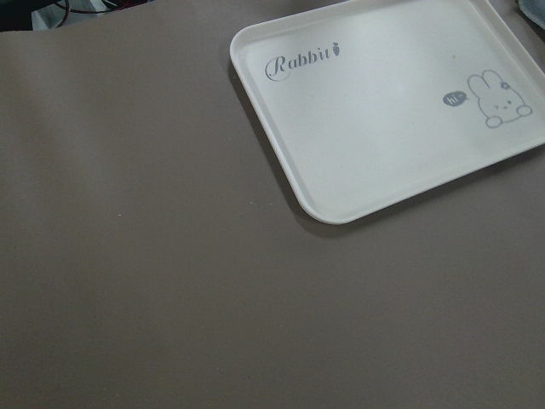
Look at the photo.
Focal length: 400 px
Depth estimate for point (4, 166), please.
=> 33.2 cm
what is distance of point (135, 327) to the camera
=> 29.8 cm
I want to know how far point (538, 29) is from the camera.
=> 46.0 cm
